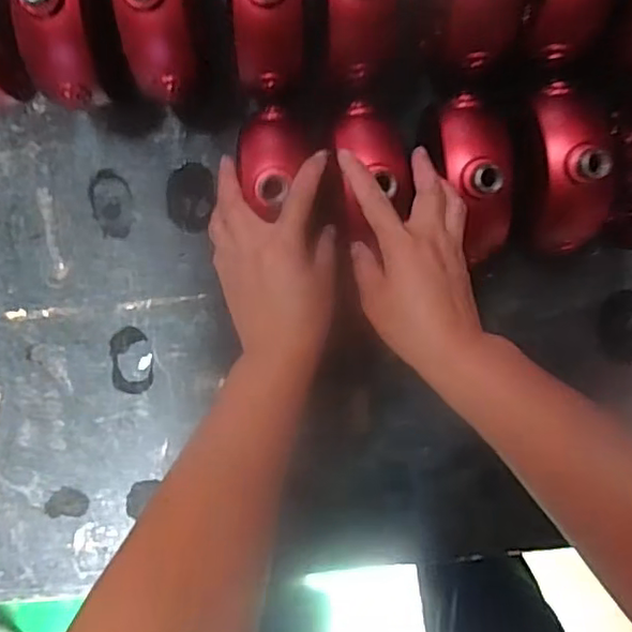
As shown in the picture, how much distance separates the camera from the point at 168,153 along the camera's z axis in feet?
1.975

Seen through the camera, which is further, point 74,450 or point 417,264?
point 74,450

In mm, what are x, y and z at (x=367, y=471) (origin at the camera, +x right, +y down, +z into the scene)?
(53, 157, 659)

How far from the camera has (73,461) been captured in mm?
654

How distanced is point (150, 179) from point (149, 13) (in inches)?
6.96

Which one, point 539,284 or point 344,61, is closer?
point 344,61

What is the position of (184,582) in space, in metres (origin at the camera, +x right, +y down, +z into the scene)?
(-0.060, 0.121, 0.302)

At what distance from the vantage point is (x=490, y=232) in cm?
49.8

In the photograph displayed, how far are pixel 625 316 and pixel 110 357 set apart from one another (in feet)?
1.694

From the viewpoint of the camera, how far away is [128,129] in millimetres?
590

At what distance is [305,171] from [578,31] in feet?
0.803

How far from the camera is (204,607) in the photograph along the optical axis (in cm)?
30.1

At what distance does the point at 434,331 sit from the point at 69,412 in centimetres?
41.1

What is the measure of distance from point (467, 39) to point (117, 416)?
47.7 cm

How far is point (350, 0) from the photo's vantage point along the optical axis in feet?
1.490

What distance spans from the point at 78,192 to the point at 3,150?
0.078m

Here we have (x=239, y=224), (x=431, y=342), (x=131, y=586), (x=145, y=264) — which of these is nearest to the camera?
(x=131, y=586)

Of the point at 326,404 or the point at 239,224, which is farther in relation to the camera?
the point at 326,404

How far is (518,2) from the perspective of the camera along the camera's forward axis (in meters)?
0.472

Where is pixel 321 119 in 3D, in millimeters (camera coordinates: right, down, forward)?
(5, -157, 493)

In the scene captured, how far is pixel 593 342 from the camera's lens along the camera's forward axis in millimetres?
640

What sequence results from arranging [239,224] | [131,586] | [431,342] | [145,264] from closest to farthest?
[131,586] < [431,342] < [239,224] < [145,264]

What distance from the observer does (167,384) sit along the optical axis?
64.1cm
